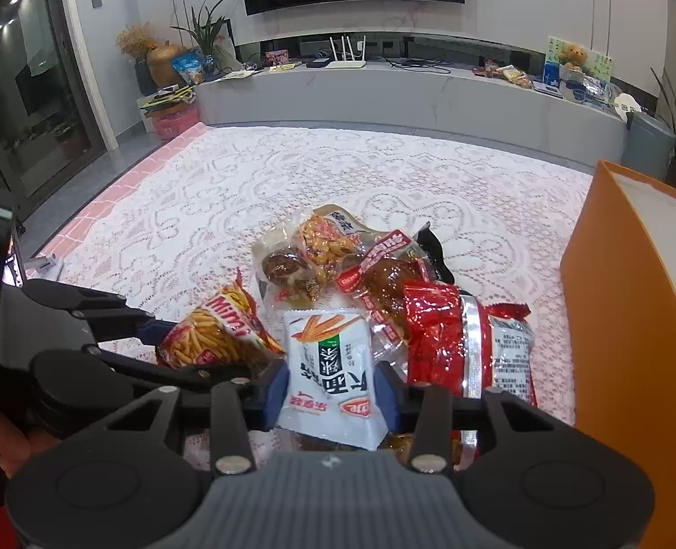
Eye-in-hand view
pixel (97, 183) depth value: 1.70 metres
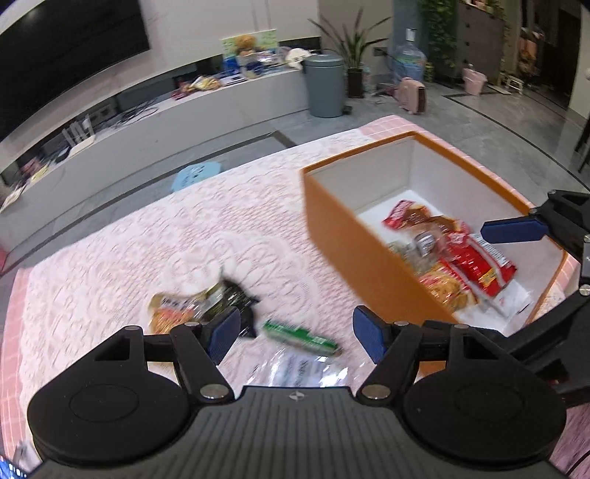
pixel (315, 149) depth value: 0.58 metres
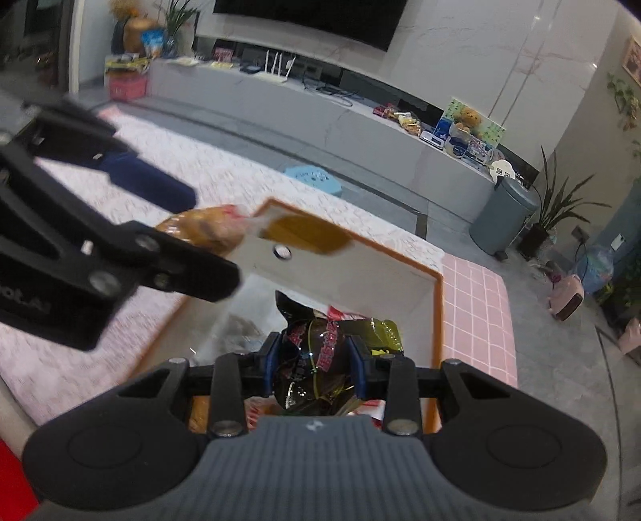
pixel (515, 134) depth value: 1.41 metres
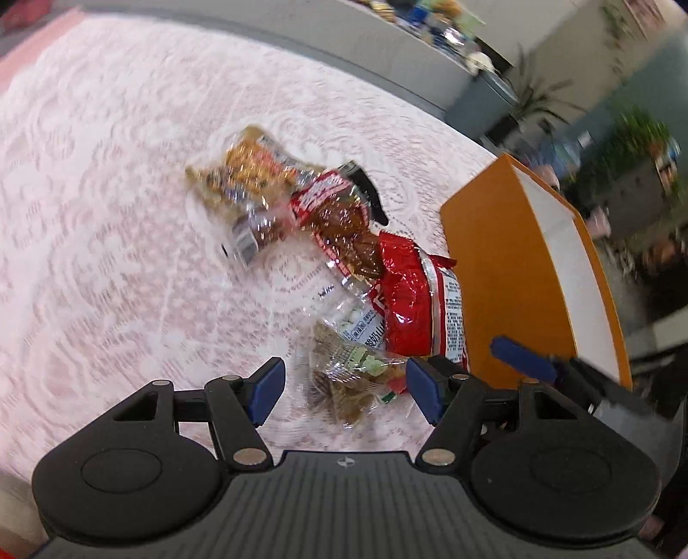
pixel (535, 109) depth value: 1.56 metres
